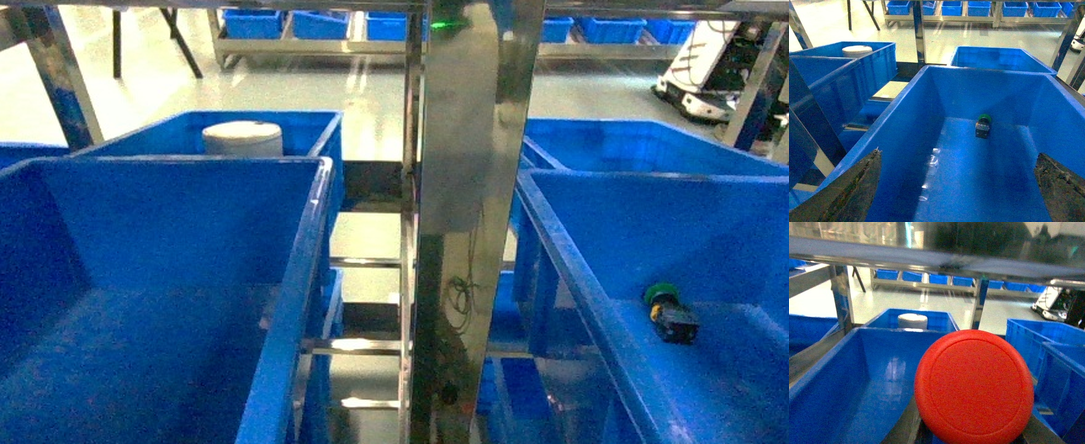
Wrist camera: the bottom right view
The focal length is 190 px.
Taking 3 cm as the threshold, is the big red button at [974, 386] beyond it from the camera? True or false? true
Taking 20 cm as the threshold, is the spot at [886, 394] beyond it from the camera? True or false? true
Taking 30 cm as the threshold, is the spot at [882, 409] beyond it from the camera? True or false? true
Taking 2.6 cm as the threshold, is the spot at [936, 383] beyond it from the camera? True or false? true
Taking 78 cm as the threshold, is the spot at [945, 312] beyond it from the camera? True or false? true
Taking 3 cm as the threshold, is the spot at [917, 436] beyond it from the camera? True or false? true
